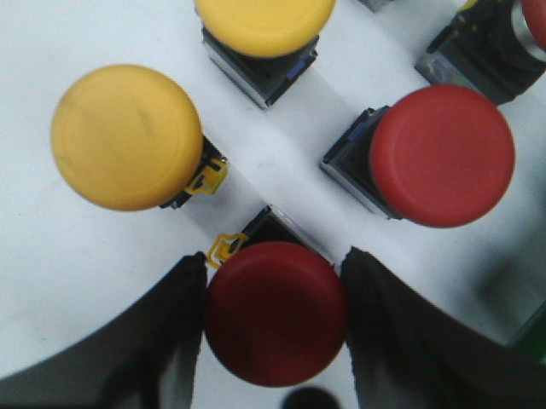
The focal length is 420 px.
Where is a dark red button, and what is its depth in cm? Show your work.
Position in the image: (275, 311)
Opposite edges: (275, 241), (275, 387)
Apparent span = 387 − 241 = 146 px
Real span ≈ 3.8 cm
Distance from the camera = focal length × real span / apparent span = 420 × 3.8 / 146 = 10.9 cm
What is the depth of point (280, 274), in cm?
10.9
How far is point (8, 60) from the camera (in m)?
0.177
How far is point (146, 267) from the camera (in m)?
0.181
